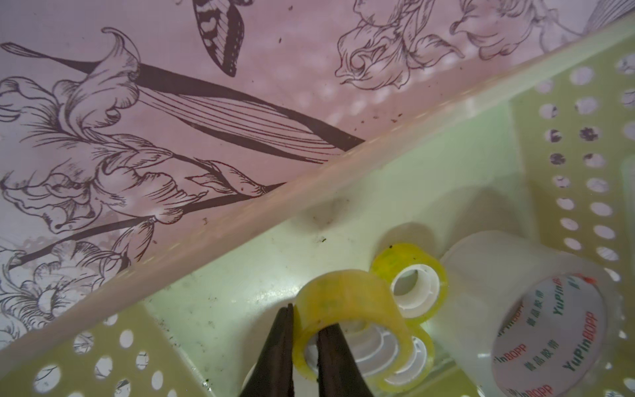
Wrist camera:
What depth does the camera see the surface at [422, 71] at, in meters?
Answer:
0.135
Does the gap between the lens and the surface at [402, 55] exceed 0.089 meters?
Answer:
yes
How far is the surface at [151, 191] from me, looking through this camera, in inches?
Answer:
4.9
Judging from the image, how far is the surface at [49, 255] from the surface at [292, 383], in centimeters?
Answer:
15.0
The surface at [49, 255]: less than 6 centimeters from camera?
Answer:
no
